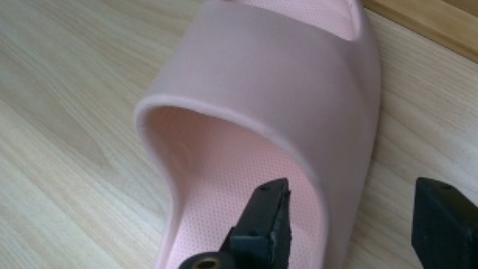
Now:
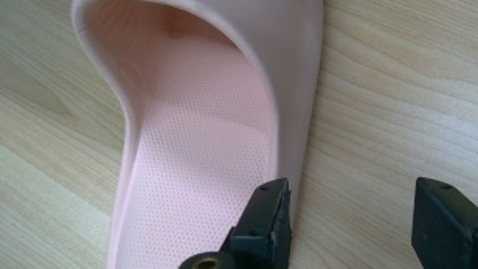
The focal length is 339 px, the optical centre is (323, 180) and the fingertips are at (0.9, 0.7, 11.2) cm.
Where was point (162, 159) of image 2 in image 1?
[201, 241]
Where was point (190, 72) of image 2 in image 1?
[237, 153]
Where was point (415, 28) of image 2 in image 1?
[469, 126]
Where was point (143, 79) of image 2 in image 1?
[191, 161]
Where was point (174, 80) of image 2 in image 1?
[221, 160]
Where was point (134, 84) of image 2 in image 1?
[181, 167]
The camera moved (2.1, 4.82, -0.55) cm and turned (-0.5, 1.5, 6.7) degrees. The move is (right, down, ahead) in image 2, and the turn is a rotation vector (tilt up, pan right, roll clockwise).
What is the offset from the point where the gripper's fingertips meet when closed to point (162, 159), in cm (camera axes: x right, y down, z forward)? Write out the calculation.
Same point in image 1: (201, 241)
Lens distortion: small
With the camera's turn undone = (201, 241) rotated by (0.5, -1.5, -6.7) degrees = (199, 253)
Shift in y = 253 - 159 = 94 px
Pixels from centre = 253 - 180 = 73 px
Depth = (focal length × move down - pixels from centre × move ahead) / shift = (339 × 4.82 - 73 × (-0.55)) / 94 = (1633.98 - (-40.15)) / 94 = 1674.13 / 94 = 17.8 cm
Right of the camera = (x - centre x) × depth / focal length = (162 - 323) × 17.8 / 339 = -8.5 cm
Down from the camera = (y - centre y) × depth / focal length = (159 - 180) × 17.8 / 339 = -1.1 cm
From the fingertips = (right, down, depth) - fingertips = (-8.5, -1.1, 17.8) - (0.9, 0.7, 11.2) = (-9.4, -1.8, 6.6) cm
Would the fingertips close on that exact spot? no
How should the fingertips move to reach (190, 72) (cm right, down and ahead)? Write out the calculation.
Same point in image 1: (237, 153)
Lens distortion: small
With the camera's turn undone = (237, 153) rotated by (0.5, -1.5, -6.7) degrees = (225, 161)
Shift in y = 161 - 72 = 89 px
Pixels from centre = 161 - 180 = -19 px
Depth = (focal length × move down - pixels from centre × move ahead) / shift = (339 × 4.82 - (-19) × (-0.55)) / 89 = (1633.98 - 10.45) / 89 = 1623.53 / 89 = 18.2 cm
Right of the camera = (x - centre x) × depth / focal length = (190 - 323) × 18.2 / 339 = -7.1 cm
Down from the camera = (y - centre y) × depth / focal length = (72 - 180) × 18.2 / 339 = -5.8 cm
From the fingertips = (right, down, depth) - fingertips = (-7.1, -5.8, 18.2) - (0.9, 0.7, 11.2) = (-8.0, -6.5, 7.0) cm
Would the fingertips close on that exact spot? no
